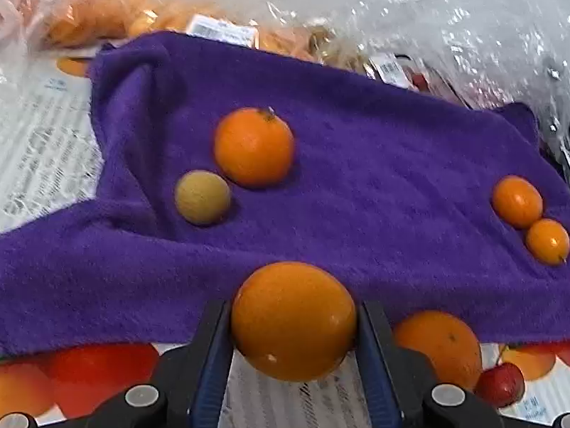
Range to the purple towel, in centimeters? 29.2 cm.
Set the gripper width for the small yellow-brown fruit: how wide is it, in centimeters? 2.7 cm.
